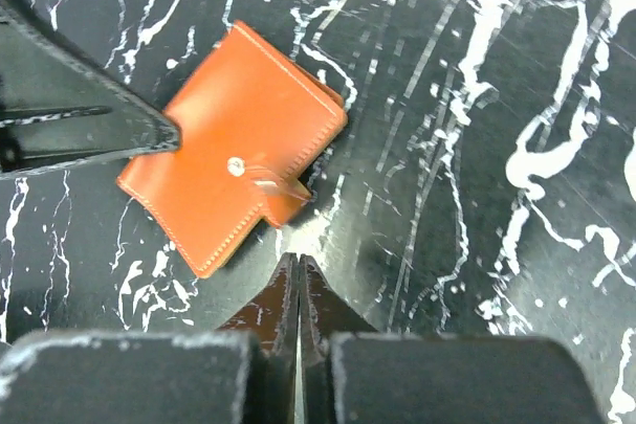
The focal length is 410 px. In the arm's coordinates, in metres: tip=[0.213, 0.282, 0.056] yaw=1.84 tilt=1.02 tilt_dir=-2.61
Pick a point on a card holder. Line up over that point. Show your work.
Card holder: pixel (255, 118)
Where the gripper would land: (337, 265)
Gap right in the image: about -0.033 m
Gap up in the image: about 0.068 m
Image right, in the arm's axes = (cos(yaw), sin(yaw)) = (cos(1.84), sin(1.84)) = (-0.266, 0.964)
Image up, in the arm's axes = (-sin(yaw), cos(yaw)) = (-0.964, -0.266)
Move = gap right * image right + gap up * image up = -0.033 * (-0.266, 0.964) + 0.068 * (-0.964, -0.266) = (-0.057, -0.050) m
New position = tip + move = (0.213, 0.282) + (-0.057, -0.050) = (0.156, 0.232) m
Length of the move = sqrt((-0.057)^2 + (-0.050)^2) = 0.076 m
Already lined up (within 0.02 m)? 0.076 >= 0.02, so no
